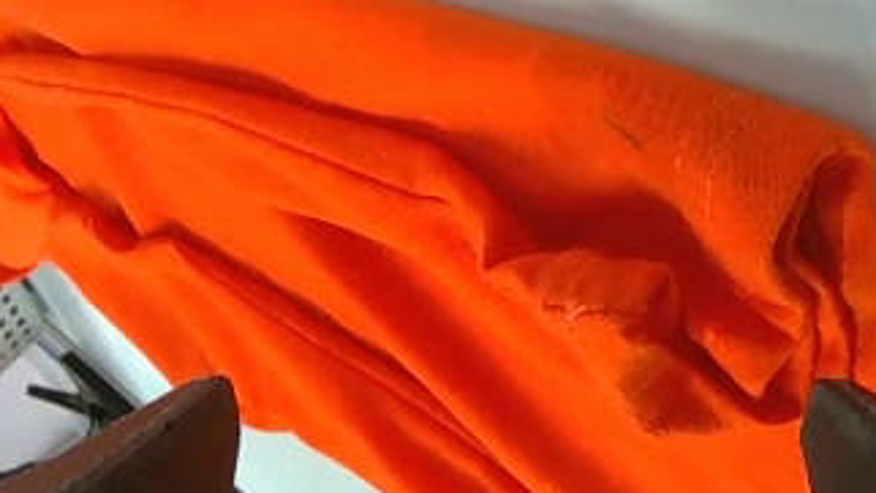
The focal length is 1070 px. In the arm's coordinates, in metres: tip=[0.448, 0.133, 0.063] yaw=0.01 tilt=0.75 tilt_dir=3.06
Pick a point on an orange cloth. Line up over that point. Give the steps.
Orange cloth: pixel (545, 276)
Spot straight below the gripper: (688, 241)
Offset right in the image ≈ -0.021 m
Offset up in the image ≈ -0.015 m
Image right, in the arm's axes = (cos(yaw), sin(yaw)) = (cos(0.01), sin(0.01)) = (1.000, 0.010)
Image up, in the arm's axes = (-sin(yaw), cos(yaw)) = (-0.010, 1.000)
Move = offset right · image right + offset up · image up = -0.021 · (1.000, 0.010) + (-0.015) · (-0.010, 1.000) = (-0.021, -0.015) m
Goal = tip + move = (0.448, 0.133) + (-0.021, -0.015) = (0.427, 0.118) m
Distance to move = √((-0.021)² + (-0.015)²) = 0.026 m
Lined up before the move (within 0.02 m)? 0.026 ≥ 0.02, so no
